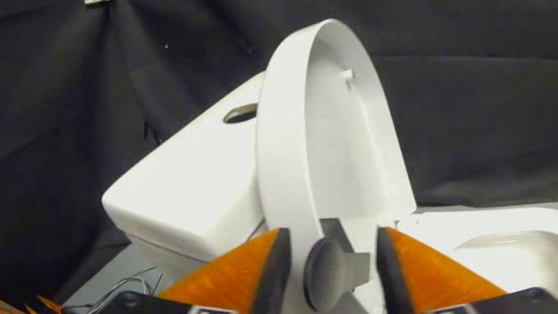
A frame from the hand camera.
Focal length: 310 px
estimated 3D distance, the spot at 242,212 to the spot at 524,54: 800 millimetres
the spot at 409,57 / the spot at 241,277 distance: 707 millimetres
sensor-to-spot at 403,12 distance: 596 millimetres
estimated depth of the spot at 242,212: 184 millimetres
